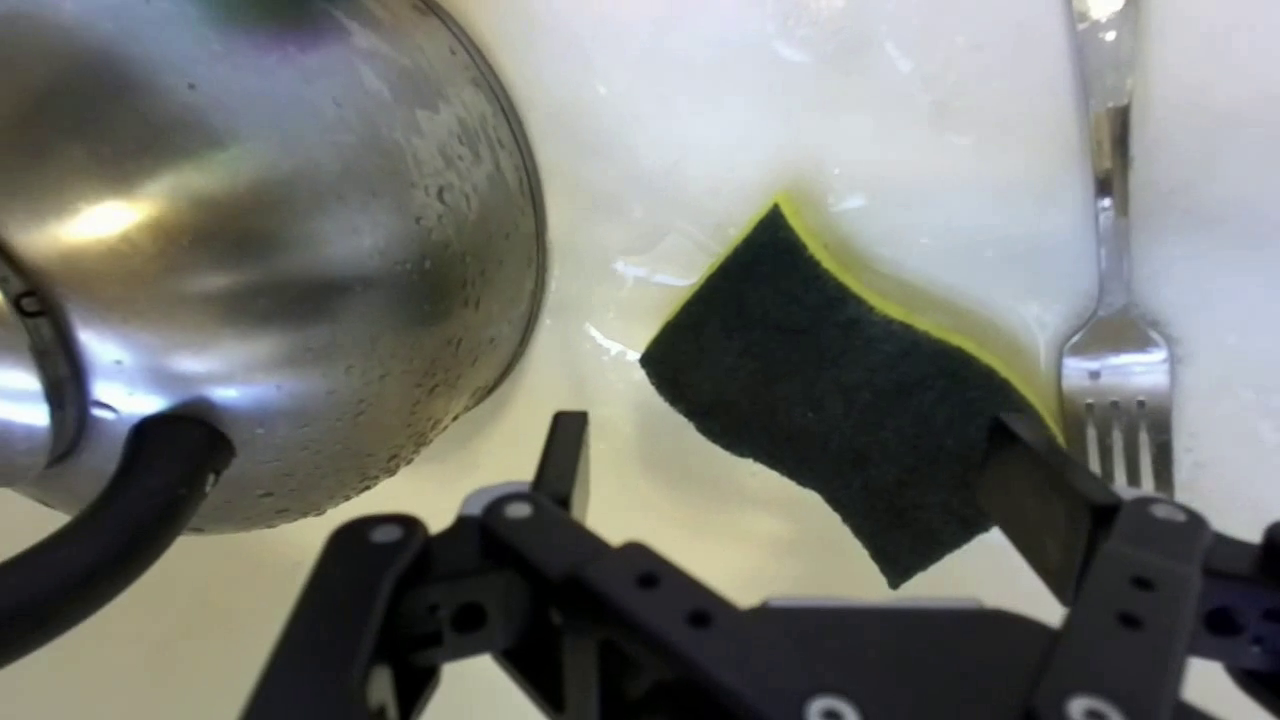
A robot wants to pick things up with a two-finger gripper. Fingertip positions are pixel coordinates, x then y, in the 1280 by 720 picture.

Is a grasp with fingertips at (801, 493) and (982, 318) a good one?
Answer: Yes

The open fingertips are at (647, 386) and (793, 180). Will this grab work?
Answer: No

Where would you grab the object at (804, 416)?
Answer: [[757, 478], [928, 284]]

